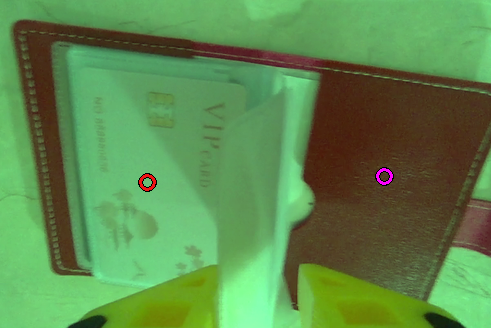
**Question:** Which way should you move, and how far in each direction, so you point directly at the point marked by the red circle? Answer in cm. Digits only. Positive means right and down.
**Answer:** (-4.2, -1.4)

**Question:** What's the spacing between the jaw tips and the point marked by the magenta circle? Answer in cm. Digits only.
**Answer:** 5.6

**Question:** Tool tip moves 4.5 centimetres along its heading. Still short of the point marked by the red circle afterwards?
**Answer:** No.

